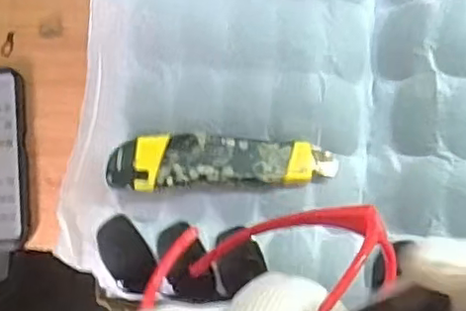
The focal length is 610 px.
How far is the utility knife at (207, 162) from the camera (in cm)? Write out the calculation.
Edges: (106, 165), (336, 158)
Real span parallel to the image plane ~ 16.0 cm
Apparent span = sqrt((336 - 106)**2 + (165 - 158)**2) = 230 px
Distance = focal length * real span / apparent span = 610 * 16.0 / 230 = 42.4 cm
